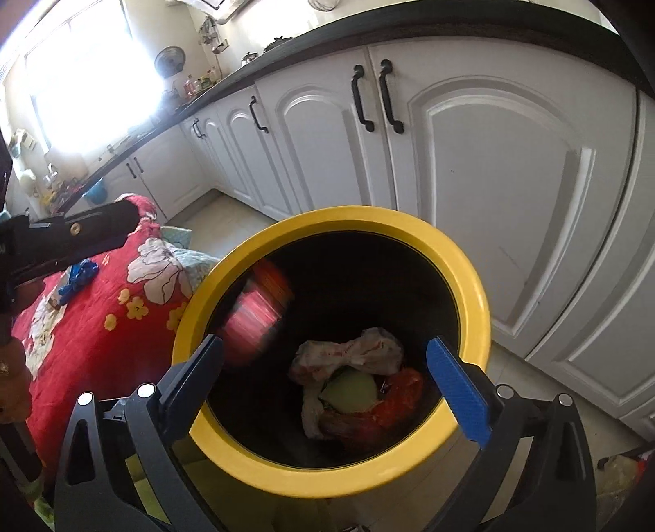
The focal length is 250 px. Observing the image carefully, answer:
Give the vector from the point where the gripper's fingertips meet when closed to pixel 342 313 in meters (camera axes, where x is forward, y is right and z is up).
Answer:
(0.227, 0.023, -0.028)

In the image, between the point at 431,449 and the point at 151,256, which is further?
the point at 151,256

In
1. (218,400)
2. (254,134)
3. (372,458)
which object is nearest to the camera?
(372,458)

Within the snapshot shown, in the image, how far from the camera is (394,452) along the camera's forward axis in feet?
0.350

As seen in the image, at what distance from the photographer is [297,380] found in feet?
1.137

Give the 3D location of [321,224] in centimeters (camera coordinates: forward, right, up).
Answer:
(27.7, -0.4, 4.9)

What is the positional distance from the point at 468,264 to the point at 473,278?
13 millimetres

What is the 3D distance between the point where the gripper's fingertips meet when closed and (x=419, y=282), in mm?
145

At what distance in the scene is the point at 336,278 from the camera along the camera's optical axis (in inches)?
12.44

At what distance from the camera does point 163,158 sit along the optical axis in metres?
1.337

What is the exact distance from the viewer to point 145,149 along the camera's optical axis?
3.998 feet

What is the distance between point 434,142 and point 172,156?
171.4 cm

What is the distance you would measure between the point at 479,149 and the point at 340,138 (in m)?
0.289

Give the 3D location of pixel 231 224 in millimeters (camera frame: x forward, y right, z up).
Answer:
(1373, -545, 261)

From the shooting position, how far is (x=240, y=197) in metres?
1.296

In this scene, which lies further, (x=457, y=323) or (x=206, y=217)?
(x=206, y=217)

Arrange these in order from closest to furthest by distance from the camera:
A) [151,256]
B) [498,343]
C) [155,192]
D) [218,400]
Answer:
[218,400], [151,256], [498,343], [155,192]

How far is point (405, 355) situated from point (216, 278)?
277 millimetres

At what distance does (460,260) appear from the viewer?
17.8 centimetres

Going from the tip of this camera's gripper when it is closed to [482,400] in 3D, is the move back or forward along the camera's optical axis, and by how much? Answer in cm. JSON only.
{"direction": "back", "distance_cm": 6.8}

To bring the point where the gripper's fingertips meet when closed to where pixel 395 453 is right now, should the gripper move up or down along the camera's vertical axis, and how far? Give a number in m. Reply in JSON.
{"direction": "down", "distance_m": 0.064}

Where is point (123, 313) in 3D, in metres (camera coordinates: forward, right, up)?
(0.183, -0.198, -0.043)

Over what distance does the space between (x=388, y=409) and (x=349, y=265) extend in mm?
192

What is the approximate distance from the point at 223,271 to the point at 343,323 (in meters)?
0.192

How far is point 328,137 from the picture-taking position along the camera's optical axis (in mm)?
496

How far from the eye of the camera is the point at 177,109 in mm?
1396

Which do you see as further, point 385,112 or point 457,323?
point 385,112
